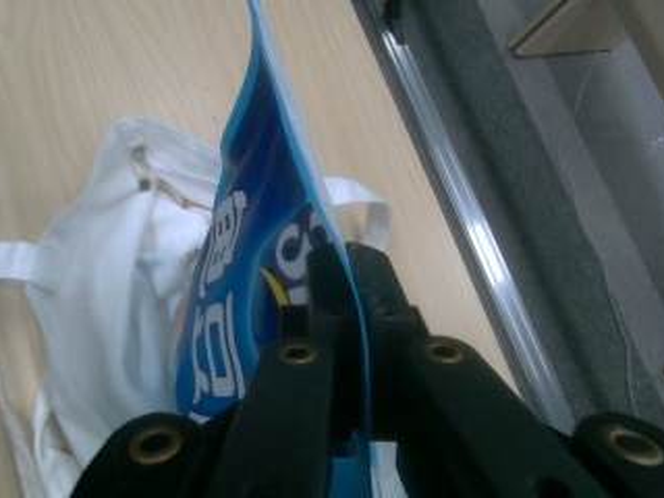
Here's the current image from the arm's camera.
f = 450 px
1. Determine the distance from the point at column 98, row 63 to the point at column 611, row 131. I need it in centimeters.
173.1 cm
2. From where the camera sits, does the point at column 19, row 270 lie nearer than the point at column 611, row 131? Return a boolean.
True
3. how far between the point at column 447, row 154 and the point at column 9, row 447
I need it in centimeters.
124.2 cm
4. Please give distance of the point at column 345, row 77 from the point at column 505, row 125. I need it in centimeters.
111.0 cm
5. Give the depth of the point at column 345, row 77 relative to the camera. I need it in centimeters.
49.3 cm
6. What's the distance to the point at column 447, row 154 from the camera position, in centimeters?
132.8 cm
